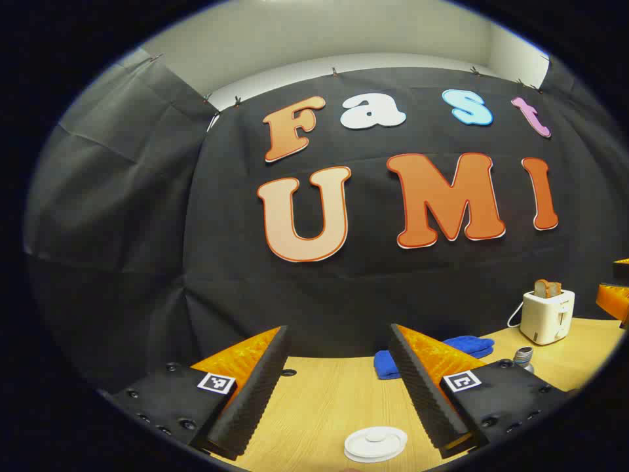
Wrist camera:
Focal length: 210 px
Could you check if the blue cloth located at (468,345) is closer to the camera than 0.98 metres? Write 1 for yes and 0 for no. 1
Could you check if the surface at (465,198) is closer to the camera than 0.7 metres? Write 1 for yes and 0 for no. 1
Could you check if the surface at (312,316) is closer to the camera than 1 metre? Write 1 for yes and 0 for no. 1
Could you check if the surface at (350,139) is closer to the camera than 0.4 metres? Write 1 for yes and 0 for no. 0
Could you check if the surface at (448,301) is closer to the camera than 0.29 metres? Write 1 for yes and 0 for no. 0
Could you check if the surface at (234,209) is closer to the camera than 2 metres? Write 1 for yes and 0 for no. 1
